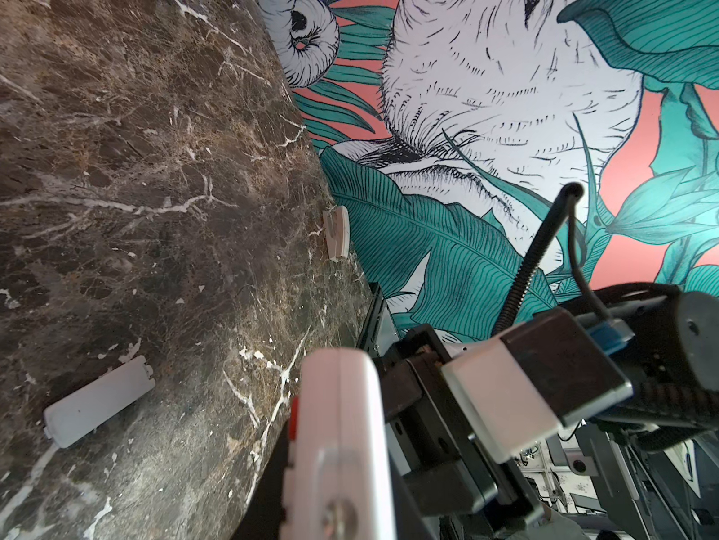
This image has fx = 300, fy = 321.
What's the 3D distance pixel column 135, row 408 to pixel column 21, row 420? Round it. Just about 0.06 m.
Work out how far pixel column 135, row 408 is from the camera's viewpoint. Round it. Pixel column 135, row 408 sits about 0.21 m away.
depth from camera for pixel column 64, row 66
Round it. 0.21 m.
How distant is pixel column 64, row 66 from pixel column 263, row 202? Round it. 0.24 m or so.
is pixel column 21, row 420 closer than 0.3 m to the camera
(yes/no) yes
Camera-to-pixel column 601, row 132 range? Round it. Its depth is about 0.63 m.
